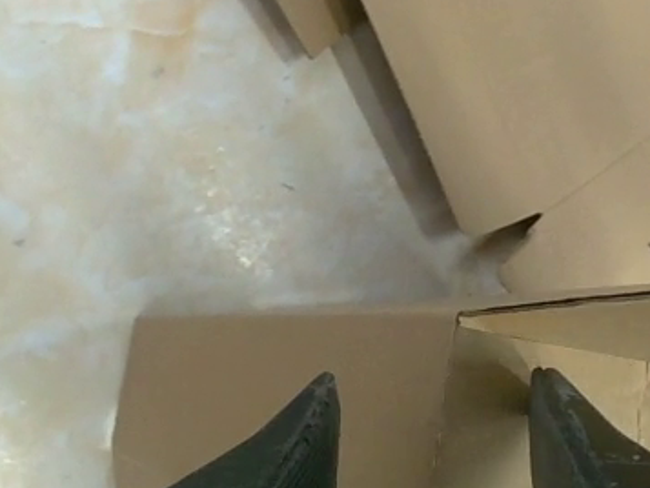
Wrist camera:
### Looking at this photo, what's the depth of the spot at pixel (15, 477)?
35.5 cm

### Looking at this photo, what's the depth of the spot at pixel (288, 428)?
11.0 cm

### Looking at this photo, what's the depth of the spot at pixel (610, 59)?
49.8 cm

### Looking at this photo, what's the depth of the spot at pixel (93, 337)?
37.2 cm

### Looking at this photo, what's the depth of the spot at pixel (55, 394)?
36.3 cm

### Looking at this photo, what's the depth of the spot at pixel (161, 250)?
38.8 cm

